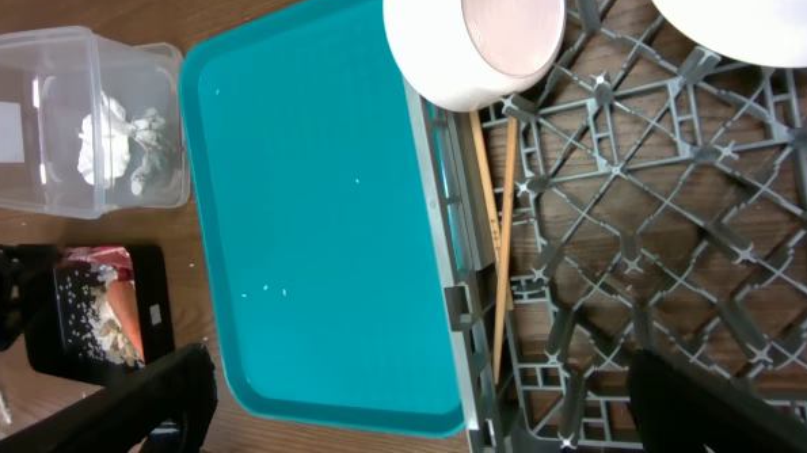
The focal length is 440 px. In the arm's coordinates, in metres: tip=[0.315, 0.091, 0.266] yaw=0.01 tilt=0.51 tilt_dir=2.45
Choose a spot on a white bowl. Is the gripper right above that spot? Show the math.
White bowl: at (472, 14)
Going straight down, the gripper lands at: (559, 218)
Gap right in the image ≈ -0.036 m
Gap up in the image ≈ 0.121 m
Image right, in the arm's axes = (cos(yaw), sin(yaw)) = (cos(0.01), sin(0.01)) = (1.000, 0.010)
Image up, in the arm's axes = (-sin(yaw), cos(yaw)) = (-0.010, 1.000)
Move = gap right * image right + gap up * image up = -0.036 * (1.000, 0.010) + 0.121 * (-0.010, 1.000) = (-0.037, 0.121) m
New position = tip + move = (0.315, 0.091) + (-0.037, 0.121) = (0.278, 0.212) m
Distance to move = sqrt((-0.037)^2 + 0.121^2) = 0.127 m
Lined up (within 0.02 m)? 0.127 >= 0.02, so no
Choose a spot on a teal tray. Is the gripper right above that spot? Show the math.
Teal tray: at (334, 332)
Going straight down, the gripper lands at: (559, 218)
Gap right in the image ≈ -0.213 m
Gap up in the image ≈ -0.131 m
Image right, in the arm's axes = (cos(yaw), sin(yaw)) = (cos(0.01), sin(0.01)) = (1.000, 0.010)
Image up, in the arm's axes = (-sin(yaw), cos(yaw)) = (-0.010, 1.000)
Move = gap right * image right + gap up * image up = -0.213 * (1.000, 0.010) + (-0.131) * (-0.010, 1.000) = (-0.212, -0.133) m
New position = tip + move = (0.315, 0.091) + (-0.212, -0.133) = (0.103, -0.042) m
Distance to move = sqrt((-0.212)^2 + (-0.133)^2) = 0.250 m
Lined up (within 0.02 m)? 0.250 >= 0.02, so no
